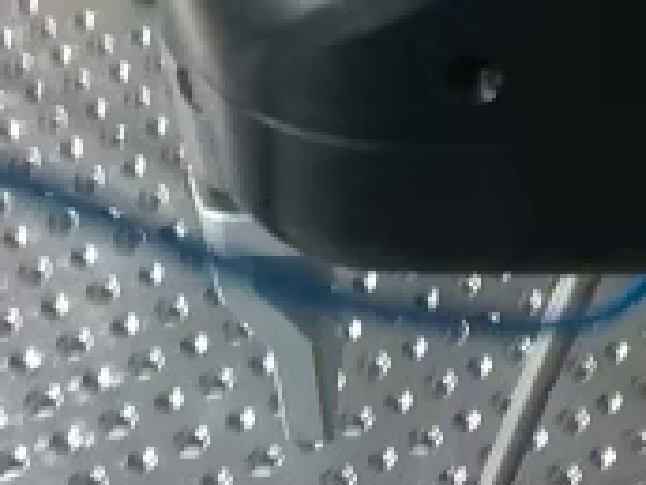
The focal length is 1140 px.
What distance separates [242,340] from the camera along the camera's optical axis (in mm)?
330

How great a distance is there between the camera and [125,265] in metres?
0.343

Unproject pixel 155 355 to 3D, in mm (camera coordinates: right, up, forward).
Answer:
(-46, -31, 321)

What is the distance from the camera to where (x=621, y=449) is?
31.5cm

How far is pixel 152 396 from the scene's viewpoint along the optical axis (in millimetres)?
312

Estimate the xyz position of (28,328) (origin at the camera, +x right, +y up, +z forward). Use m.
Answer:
(-0.080, -0.024, 0.323)

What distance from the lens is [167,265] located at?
0.345m

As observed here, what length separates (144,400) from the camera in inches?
12.24

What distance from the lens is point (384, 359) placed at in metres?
0.328

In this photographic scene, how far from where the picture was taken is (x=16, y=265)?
338 millimetres

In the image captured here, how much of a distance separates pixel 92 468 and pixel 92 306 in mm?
53

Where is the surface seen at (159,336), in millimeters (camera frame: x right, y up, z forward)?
(-46, -27, 326)

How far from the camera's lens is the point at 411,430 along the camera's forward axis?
1.024 feet

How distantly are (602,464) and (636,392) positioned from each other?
0.030 metres
